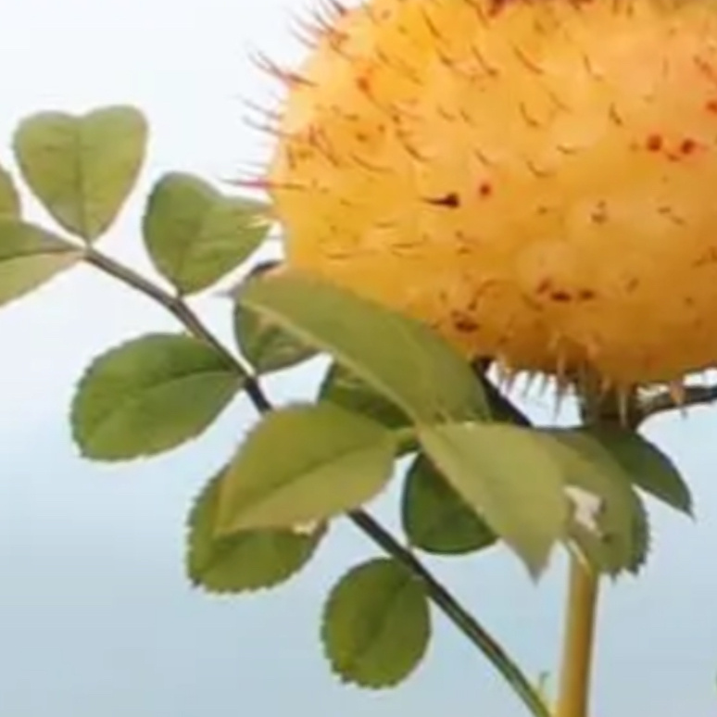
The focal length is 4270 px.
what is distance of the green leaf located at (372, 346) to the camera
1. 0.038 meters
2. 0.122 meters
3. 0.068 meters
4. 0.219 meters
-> 4.
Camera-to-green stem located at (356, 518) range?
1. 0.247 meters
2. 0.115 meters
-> 1.
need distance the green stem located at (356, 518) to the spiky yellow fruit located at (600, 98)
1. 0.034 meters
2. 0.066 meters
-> 1.
